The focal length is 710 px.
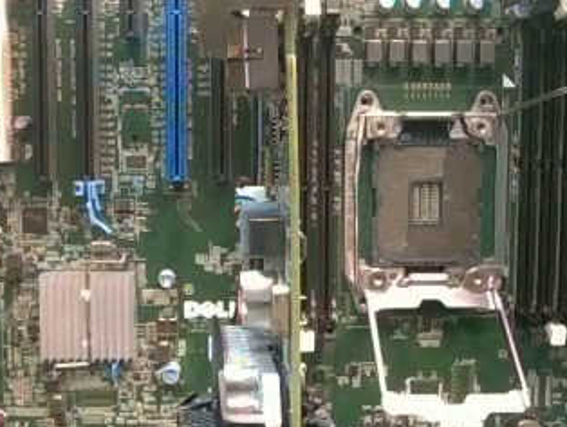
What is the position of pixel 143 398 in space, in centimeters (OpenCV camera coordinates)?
(-6.7, 8.8, 33.5)

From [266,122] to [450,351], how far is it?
0.140 metres

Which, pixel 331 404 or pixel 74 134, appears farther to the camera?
pixel 331 404

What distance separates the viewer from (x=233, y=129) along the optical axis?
327mm

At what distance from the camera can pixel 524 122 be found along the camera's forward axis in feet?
1.119

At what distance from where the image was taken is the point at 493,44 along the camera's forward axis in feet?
1.103

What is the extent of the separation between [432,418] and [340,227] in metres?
0.094

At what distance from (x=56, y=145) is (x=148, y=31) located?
6.8 cm

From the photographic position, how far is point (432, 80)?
337mm

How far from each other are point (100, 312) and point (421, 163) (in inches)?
6.47

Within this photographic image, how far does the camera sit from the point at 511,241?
0.346 m

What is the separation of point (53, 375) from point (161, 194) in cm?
9.9

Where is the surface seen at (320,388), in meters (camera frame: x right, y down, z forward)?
(0.017, 0.083, 0.342)

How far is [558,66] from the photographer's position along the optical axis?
1.117 feet

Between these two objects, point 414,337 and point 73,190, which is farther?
point 414,337

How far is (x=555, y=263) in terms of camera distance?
0.348m

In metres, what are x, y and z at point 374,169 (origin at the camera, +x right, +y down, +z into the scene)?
(0.041, -0.020, 0.333)

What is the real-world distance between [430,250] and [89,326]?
16.3cm

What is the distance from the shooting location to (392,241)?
0.338 m

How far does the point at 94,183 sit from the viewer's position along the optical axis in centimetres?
31.5
